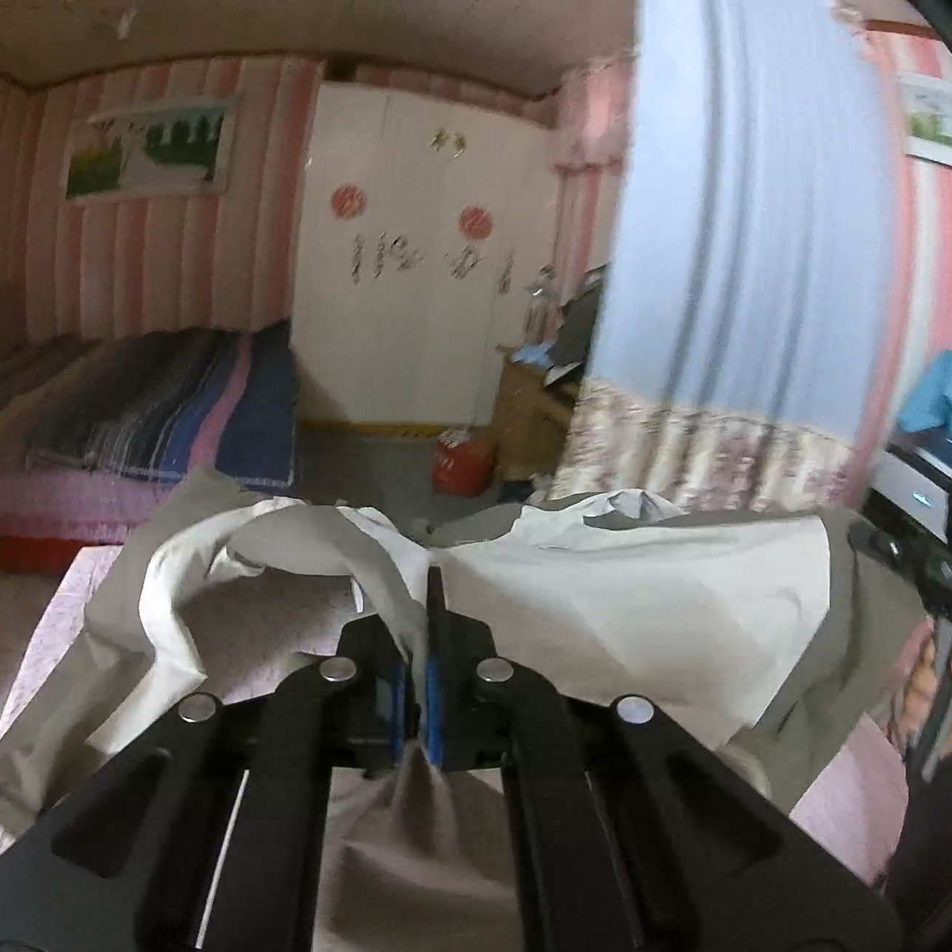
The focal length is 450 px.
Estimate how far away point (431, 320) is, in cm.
264.6
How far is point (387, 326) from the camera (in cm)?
260.2
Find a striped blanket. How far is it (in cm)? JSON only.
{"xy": [143, 418], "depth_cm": 136.6}
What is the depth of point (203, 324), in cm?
283.6
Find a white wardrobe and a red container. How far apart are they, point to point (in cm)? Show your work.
White wardrobe: pixel (414, 294), depth ≈ 255.0 cm
Red container: pixel (462, 462), depth ≈ 226.8 cm
Offset in the image plane ≈ 103.5 cm
Depth offset = 255.0 − 226.8 = 28.2 cm
Distance = √(offset in the image plane² + depth offset²) = √(103.5² + 28.2²) = 107.3 cm
